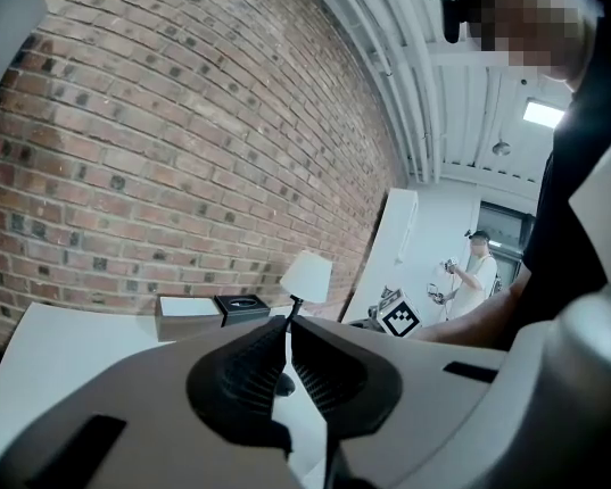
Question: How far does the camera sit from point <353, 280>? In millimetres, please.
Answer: 1747 millimetres

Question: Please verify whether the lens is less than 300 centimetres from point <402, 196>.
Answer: yes

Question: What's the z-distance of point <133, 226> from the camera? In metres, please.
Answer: 0.343 metres

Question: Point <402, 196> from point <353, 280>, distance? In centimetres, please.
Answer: 98.1 centimetres

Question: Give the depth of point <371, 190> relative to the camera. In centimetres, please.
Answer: 144.3 centimetres

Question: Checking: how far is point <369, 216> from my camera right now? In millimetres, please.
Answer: 1564 millimetres

